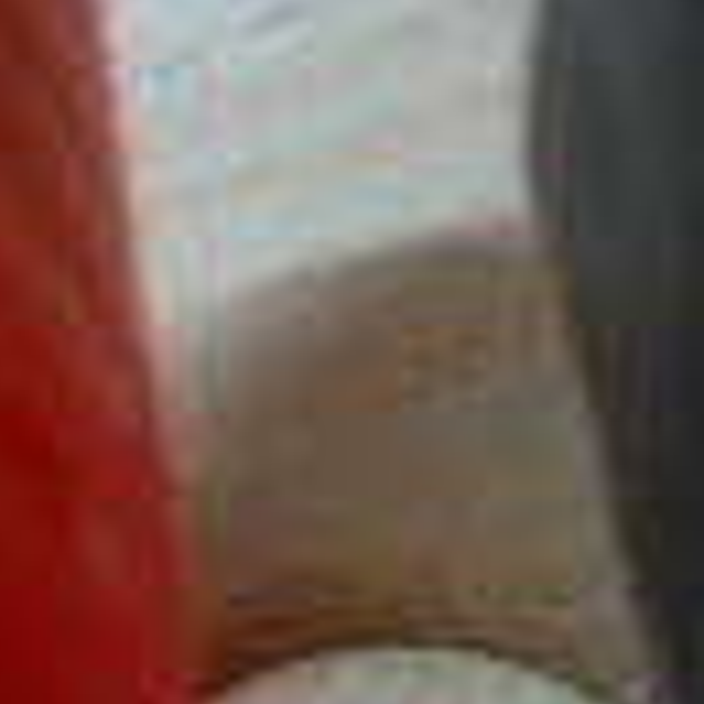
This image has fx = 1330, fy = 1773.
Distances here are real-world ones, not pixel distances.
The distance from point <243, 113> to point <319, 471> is 4 cm.
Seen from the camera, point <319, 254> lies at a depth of 13 cm.
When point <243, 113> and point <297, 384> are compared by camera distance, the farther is point <297, 384>.
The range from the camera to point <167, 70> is 11 cm.
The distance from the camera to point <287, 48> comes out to 11 cm.
